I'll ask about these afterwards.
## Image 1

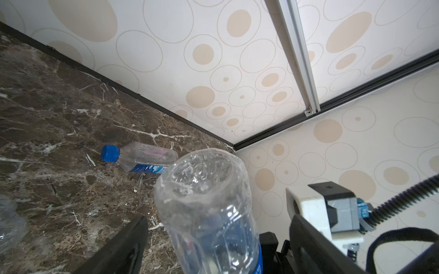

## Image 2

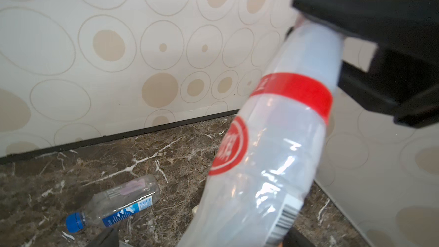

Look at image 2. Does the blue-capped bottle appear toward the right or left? Left
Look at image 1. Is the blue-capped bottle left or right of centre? Left
